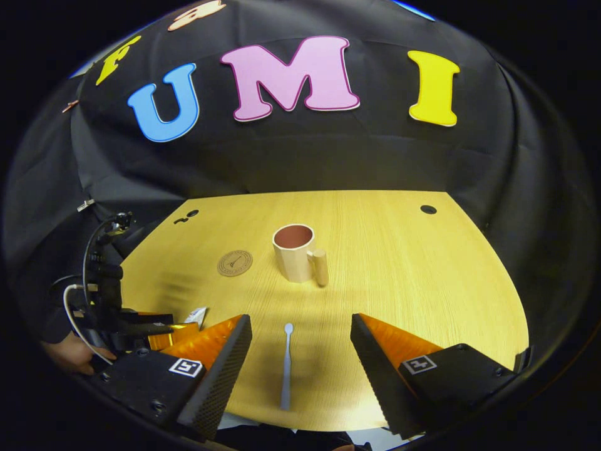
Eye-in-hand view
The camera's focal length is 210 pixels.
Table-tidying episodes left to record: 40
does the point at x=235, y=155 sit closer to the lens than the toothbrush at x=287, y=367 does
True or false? False.
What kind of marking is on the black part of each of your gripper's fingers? A square black-and-white tag
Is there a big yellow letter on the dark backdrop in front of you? Yes, there is.
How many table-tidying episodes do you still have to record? 40 episodes
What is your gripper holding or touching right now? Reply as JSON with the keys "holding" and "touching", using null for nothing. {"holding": null, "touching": null}
